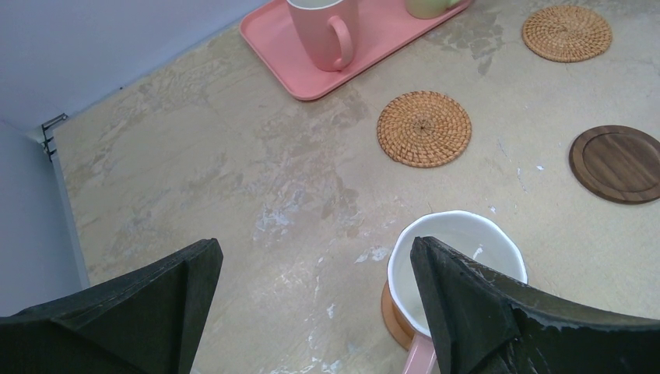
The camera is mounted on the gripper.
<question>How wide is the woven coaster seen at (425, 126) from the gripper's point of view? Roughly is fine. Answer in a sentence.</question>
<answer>I'd say 11 cm.</answer>
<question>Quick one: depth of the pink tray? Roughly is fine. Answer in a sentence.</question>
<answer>It's 48 cm away.</answer>
